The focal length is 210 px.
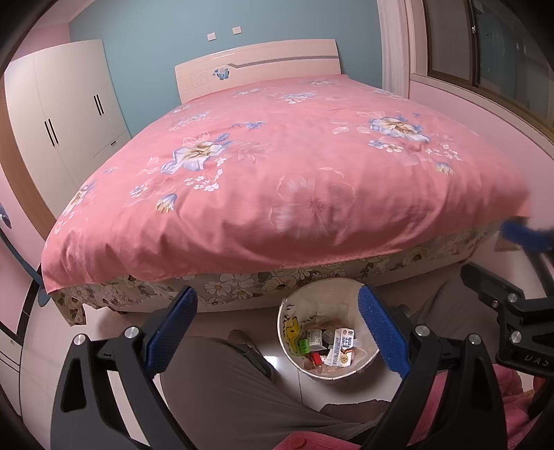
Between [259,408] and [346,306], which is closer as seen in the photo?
[259,408]

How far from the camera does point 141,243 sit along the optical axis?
351 millimetres

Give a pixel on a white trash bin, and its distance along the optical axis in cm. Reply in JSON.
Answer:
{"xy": [287, 350], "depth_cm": 41.4}

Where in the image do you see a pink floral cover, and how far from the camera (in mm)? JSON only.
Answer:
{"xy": [284, 166], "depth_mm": 398}

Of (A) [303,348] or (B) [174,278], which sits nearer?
(B) [174,278]

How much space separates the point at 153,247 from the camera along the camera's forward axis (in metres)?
0.35

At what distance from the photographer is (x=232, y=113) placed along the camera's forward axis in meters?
0.89

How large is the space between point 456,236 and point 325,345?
0.51 m

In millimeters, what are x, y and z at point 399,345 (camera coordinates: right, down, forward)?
(47, 46, 65)

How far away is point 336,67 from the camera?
1769mm

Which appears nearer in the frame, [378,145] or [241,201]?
[241,201]

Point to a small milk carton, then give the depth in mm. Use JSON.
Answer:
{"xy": [341, 351], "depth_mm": 533}

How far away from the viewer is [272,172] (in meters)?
0.39

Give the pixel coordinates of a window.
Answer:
[502,62]

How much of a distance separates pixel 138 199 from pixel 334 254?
17.70 inches

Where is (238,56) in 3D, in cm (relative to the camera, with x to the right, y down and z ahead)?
(-43.1, -182.2, 165.3)

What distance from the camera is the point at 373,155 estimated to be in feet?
1.30

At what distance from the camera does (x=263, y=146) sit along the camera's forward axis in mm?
494

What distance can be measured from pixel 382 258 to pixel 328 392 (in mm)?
461

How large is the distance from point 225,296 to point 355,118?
0.66 metres

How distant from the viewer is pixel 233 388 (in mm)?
205
